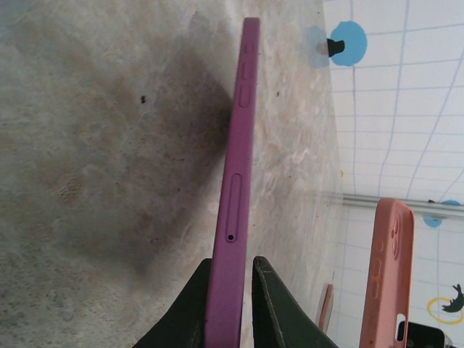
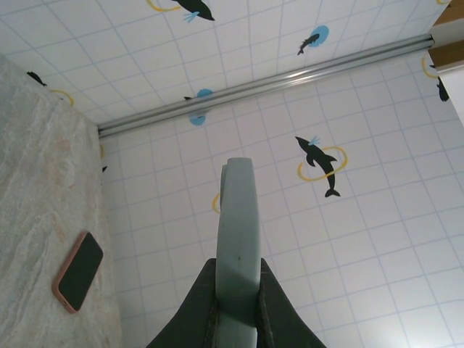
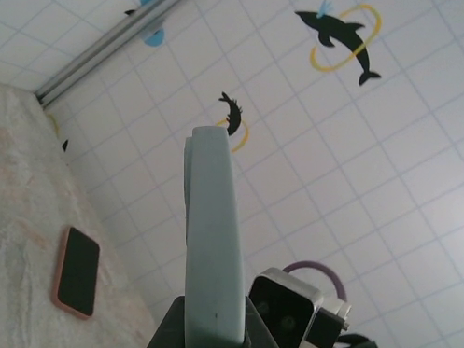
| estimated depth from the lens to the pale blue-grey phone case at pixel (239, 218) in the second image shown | 0.084 m |
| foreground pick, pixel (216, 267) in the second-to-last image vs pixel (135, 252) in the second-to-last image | Pixel (216, 267) in the second-to-last image |
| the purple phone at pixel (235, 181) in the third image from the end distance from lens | 0.082 m |
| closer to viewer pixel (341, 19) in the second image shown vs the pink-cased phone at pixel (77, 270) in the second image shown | The pink-cased phone at pixel (77, 270) in the second image shown |
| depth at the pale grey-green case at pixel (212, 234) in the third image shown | 0.082 m |
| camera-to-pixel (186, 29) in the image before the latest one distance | 0.563 m |
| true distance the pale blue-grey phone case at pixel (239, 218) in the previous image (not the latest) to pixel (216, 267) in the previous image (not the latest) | 0.015 m |
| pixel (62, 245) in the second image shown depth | 0.510 m |
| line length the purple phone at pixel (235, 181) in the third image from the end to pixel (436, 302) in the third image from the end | 0.975 m |
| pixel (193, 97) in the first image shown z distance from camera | 0.133 m |
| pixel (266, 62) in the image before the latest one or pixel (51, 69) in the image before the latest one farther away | Pixel (266, 62) in the image before the latest one |
